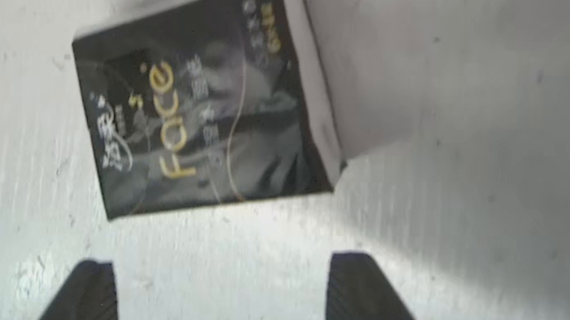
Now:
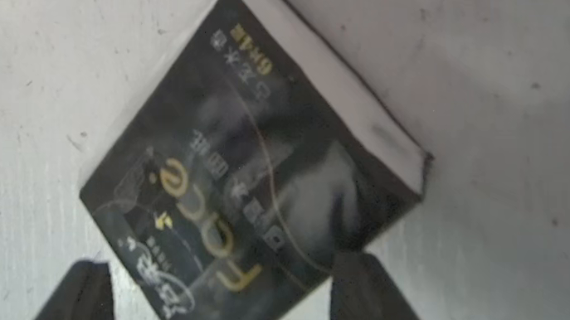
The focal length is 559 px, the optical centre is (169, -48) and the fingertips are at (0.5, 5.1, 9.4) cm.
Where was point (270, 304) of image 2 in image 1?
[189, 196]
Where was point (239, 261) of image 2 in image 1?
[181, 159]
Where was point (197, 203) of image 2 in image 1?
[170, 104]
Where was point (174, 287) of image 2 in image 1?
[121, 149]
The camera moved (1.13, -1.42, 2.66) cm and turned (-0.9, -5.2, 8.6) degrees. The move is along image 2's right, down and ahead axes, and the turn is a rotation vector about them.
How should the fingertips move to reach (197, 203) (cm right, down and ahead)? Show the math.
Same point in image 1: (170, 104)
Lens distortion: small
Corrected for the turn = (170, 104) rotated by (0.9, 5.2, -8.6) degrees = (243, 90)
Disparity in y = 90 - 203 = -113 px
Pixels from centre = 90 - (-48) = 138 px
Depth = (focal length * move down - pixels from centre * move ahead) / disparity = (559 * (-1.42) - 138 * 2.66) / (-113) = (-793.78 - 367.08) / (-113) = -1160.86 / (-113) = 10.3 cm
Right of the camera ≈ 0.5 cm
Down from the camera ≈ 4.3 cm
Offset = (right, down, depth) - fingertips = (0.5, 4.3, 10.3) - (0.5, 5.1, 9.4) = (0.0, -0.8, 0.9) cm
Between the fingers? maybe
